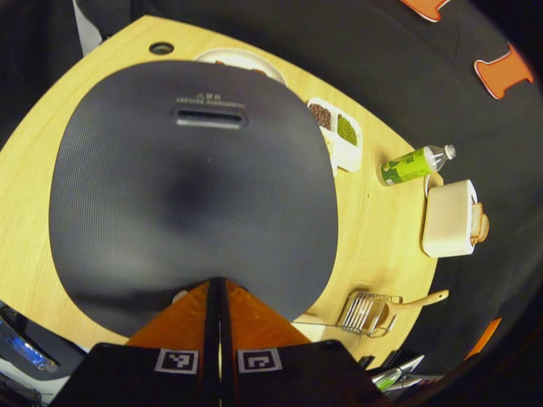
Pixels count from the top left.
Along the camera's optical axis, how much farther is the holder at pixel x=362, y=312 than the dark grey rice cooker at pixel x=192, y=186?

~22.9 centimeters.

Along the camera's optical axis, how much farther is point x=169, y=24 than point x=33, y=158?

~16.9 centimeters.

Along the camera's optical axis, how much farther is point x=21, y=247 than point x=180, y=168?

~5.3 centimeters.

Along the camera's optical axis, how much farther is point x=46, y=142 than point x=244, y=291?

~10.5 centimeters.

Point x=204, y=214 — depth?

~13.8 centimeters.

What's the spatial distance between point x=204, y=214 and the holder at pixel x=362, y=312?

~38.3 centimeters.

